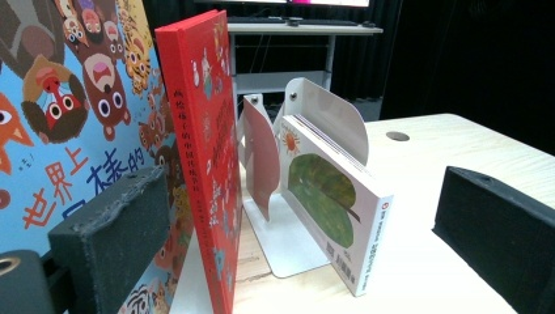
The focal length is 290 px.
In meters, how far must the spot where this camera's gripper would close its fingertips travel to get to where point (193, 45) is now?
0.093

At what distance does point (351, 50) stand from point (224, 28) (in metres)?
2.495

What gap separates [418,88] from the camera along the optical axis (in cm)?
170.8

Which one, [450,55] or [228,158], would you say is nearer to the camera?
[228,158]

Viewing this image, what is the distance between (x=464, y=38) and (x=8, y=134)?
1891 mm

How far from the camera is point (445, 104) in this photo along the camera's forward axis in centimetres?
166.2

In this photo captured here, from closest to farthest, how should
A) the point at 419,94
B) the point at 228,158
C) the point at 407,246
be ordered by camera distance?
1. the point at 228,158
2. the point at 407,246
3. the point at 419,94

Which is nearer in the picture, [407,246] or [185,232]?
[185,232]

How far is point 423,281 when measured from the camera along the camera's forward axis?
0.302 meters

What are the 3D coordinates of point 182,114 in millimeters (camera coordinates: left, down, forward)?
(50, -22, 148)

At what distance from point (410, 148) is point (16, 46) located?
587mm

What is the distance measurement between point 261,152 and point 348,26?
5.662 feet

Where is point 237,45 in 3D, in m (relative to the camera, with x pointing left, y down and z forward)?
(0.303, -0.850, 2.151)

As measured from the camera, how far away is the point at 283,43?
87.02 inches

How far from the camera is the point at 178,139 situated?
6.12 inches

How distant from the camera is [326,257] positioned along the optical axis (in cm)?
32.5

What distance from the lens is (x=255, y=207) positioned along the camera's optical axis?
1.290 ft

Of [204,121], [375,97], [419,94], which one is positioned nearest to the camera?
[204,121]

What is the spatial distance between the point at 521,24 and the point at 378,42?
1353mm

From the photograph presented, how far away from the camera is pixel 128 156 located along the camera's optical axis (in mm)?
210

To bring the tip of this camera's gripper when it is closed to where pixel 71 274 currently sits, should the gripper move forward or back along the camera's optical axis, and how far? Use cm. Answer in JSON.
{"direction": "back", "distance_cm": 5.8}

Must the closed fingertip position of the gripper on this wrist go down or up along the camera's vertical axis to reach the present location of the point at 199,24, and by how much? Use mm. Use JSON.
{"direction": "up", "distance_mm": 86}

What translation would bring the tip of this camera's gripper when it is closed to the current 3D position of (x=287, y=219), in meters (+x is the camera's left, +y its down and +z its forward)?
(-0.003, 0.075, 0.263)

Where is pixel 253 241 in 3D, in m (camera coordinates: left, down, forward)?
(0.029, 0.102, 0.344)

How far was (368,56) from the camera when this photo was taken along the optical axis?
2579 mm

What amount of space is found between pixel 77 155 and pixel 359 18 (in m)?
2.643
